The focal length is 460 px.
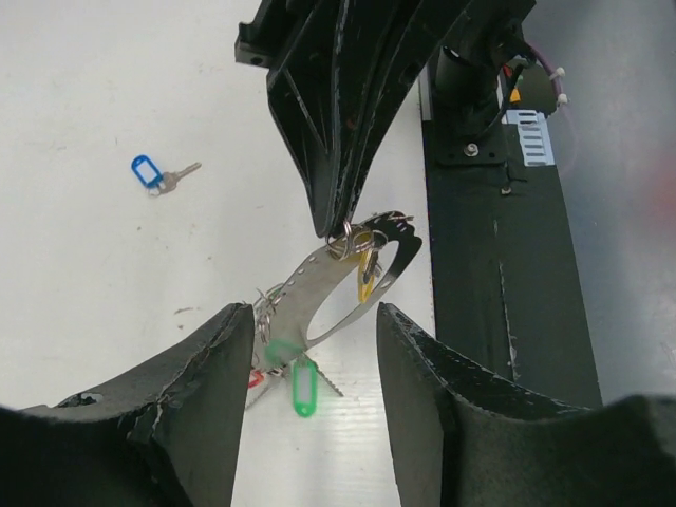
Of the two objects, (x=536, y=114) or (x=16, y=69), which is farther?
(x=16, y=69)

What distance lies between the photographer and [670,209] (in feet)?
1.457

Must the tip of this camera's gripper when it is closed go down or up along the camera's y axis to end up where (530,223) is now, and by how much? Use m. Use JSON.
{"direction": "up", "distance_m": 0.048}

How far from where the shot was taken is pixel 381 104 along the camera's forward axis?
0.200 m

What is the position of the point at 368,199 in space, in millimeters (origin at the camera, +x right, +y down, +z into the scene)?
(30, -55, 467)

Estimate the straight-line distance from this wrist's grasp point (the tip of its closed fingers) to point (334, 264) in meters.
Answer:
0.090

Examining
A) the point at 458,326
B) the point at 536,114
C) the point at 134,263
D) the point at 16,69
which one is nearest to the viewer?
the point at 458,326

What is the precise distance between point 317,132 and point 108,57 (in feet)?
1.639

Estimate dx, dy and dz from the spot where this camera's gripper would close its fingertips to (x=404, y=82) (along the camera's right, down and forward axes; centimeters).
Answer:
(3.6, -9.3, 5.1)

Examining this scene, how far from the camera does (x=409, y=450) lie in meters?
0.098

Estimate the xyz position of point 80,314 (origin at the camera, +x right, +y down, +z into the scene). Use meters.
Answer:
(-0.250, 0.059, 0.431)

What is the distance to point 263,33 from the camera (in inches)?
8.49

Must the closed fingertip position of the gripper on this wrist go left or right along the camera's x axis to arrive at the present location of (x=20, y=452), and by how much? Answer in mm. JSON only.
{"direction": "left", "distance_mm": 20}

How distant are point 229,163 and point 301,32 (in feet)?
1.032

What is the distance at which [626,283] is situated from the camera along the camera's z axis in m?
0.417

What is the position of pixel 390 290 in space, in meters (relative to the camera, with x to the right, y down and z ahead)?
(0.047, 0.034, 0.424)

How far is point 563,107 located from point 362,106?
1.293ft

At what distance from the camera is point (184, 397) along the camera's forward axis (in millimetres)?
76

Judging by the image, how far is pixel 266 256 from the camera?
445 millimetres

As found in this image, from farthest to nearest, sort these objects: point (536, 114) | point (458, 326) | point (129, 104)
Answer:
point (129, 104)
point (536, 114)
point (458, 326)

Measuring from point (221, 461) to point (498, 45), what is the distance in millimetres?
410

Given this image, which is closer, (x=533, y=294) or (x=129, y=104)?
(x=533, y=294)

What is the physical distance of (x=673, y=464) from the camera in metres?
0.032

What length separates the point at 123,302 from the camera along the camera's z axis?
0.434 metres

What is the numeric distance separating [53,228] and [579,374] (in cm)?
52.6

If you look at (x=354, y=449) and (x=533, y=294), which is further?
(x=533, y=294)

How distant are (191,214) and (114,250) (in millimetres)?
86
